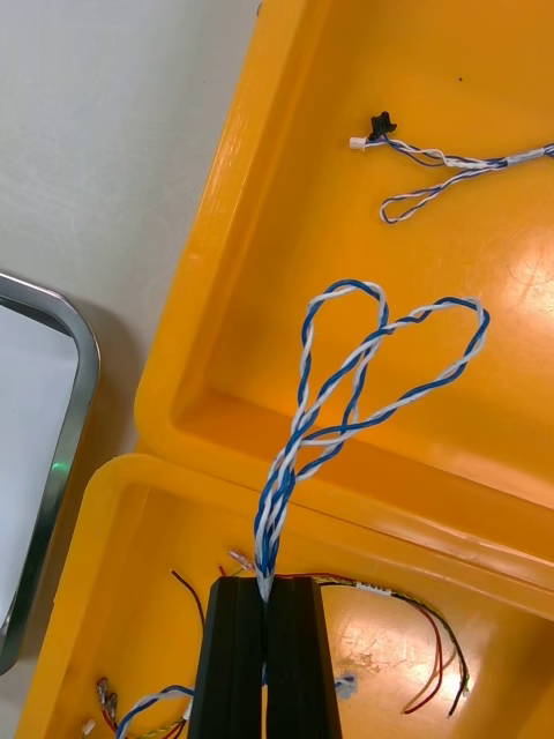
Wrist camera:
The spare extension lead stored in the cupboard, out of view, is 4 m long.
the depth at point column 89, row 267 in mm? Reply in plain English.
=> The z-distance from the camera to point column 89, row 267 is 260 millimeters.
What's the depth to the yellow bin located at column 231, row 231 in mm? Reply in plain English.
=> The yellow bin located at column 231, row 231 is at a depth of 191 millimeters.
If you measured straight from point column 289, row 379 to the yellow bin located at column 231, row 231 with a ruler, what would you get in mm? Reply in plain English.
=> A string stretched from point column 289, row 379 to the yellow bin located at column 231, row 231 would measure 105 millimeters.
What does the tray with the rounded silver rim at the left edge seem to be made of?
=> It seems to be made of shiny metal.
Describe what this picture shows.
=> A black gripper holds a looped, twisted blue and white cable above two yellow-orange bins containing other wires, with part of a silver-rimmed tray on a pale surface at the left.
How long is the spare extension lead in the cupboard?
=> The spare extension lead is 4 m long.
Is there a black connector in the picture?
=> Yes, there is a small black connector.
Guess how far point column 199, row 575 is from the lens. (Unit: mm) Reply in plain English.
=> The image puts point column 199, row 575 at a depth of 297 millimeters.
